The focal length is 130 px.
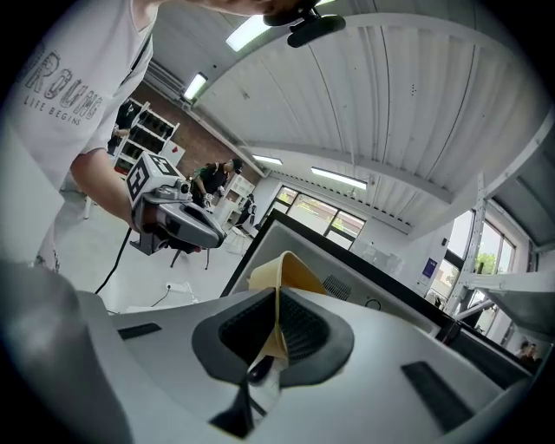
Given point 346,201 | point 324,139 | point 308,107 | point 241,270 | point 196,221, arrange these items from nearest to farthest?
point 196,221 < point 241,270 < point 308,107 < point 324,139 < point 346,201

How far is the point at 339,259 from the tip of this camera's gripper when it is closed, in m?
0.148

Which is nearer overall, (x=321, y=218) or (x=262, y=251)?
(x=262, y=251)

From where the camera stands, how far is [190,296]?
121.4cm

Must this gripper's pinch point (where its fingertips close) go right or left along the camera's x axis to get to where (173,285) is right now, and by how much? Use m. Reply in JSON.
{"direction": "left", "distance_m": 1.176}

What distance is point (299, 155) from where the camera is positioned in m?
2.842

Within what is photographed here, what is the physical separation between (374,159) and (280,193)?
3404 mm

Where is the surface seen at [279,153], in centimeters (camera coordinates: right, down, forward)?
(3.5, -182.8, 331.9)

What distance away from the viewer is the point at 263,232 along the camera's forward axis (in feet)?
0.981

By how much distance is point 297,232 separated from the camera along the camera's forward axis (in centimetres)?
25.9

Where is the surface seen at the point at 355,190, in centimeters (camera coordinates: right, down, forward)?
(205.7, -80.5, 314.6)

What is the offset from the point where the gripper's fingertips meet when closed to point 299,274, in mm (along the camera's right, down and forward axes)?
(38, 25, 75)

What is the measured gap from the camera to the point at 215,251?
2521 millimetres

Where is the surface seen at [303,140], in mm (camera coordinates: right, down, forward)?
(556, -1737, 2578)

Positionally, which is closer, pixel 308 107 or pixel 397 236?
pixel 308 107

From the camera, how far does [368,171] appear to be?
1.914 metres

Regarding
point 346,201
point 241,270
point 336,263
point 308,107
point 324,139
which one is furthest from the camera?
point 346,201

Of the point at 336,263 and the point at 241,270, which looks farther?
the point at 241,270

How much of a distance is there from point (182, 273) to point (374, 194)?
4074 millimetres

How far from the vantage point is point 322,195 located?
417.2 cm

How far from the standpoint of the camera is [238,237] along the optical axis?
3408 millimetres

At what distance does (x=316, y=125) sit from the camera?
6.447 feet

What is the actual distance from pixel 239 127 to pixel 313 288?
4.309 meters

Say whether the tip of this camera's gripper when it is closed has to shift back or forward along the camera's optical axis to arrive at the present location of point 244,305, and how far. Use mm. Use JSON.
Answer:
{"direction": "back", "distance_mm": 31}

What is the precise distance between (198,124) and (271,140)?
103.87 inches

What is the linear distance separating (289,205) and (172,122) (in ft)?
15.367

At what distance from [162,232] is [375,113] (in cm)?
212.9
